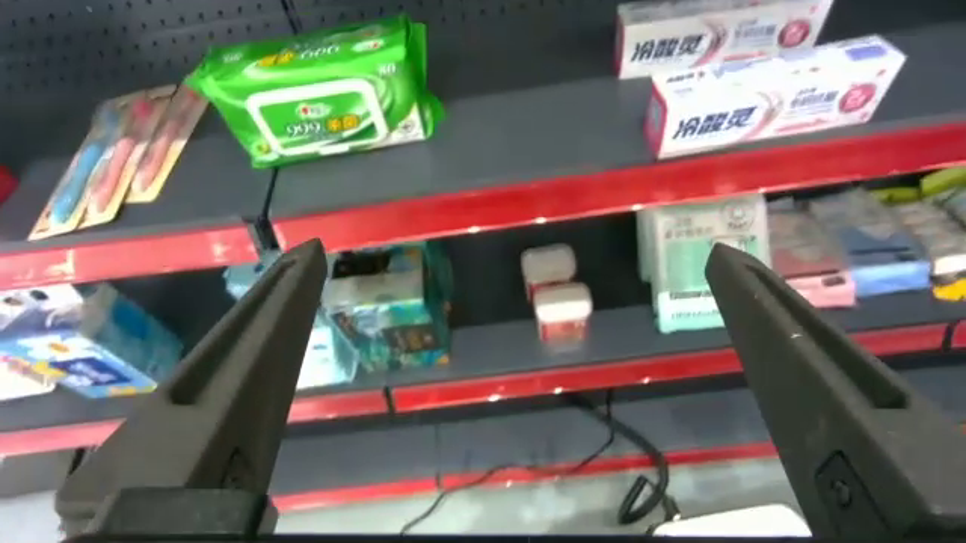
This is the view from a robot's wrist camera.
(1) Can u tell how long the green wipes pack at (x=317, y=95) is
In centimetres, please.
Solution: About 18.5 cm.
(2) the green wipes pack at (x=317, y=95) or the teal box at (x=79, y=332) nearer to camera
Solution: It's the green wipes pack.
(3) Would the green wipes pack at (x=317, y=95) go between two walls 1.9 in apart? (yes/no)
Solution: No
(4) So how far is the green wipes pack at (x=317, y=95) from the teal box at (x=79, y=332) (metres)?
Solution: Estimated: 0.524 m.
